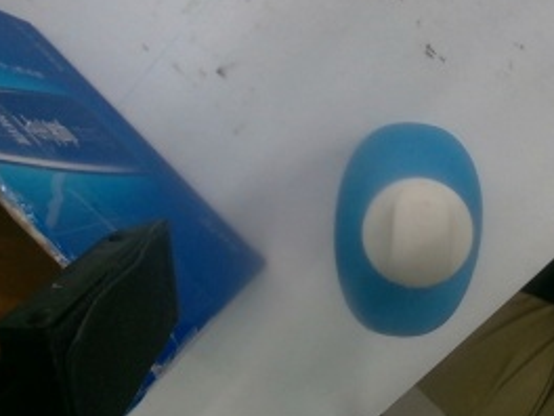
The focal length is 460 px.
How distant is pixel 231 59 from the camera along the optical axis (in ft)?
1.07

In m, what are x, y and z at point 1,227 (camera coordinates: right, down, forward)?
(-0.176, 0.013, 0.312)

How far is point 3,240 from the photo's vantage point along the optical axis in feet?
1.00

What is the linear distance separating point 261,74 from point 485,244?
198mm

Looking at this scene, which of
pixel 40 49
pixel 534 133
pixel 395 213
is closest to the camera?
pixel 395 213

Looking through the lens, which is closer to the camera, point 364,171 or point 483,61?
point 364,171

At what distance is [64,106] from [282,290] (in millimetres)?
185

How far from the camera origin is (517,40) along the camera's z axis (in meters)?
0.29

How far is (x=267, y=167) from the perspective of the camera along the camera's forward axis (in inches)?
12.95

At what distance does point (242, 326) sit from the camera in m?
0.35

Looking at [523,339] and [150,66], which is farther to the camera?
[523,339]

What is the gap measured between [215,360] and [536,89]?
30.2 centimetres

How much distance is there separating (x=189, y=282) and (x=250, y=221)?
109 mm

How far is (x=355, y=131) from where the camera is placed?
0.32 metres

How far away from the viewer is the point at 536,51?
28.7cm

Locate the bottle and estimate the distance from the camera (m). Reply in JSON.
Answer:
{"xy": [410, 227], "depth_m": 0.125}

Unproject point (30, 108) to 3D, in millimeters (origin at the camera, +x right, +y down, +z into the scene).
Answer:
(-125, -51, 247)

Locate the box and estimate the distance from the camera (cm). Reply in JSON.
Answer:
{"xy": [40, 154], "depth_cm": 22.1}

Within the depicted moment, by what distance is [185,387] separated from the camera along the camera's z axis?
361mm
